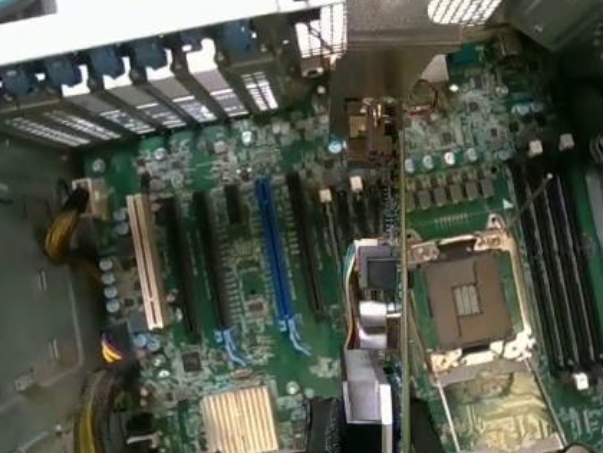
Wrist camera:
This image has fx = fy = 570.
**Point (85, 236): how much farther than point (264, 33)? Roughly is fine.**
~4 inches

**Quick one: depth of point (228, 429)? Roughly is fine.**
~14 inches

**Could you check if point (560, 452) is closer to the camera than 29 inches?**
yes

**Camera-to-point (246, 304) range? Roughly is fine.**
~15 inches

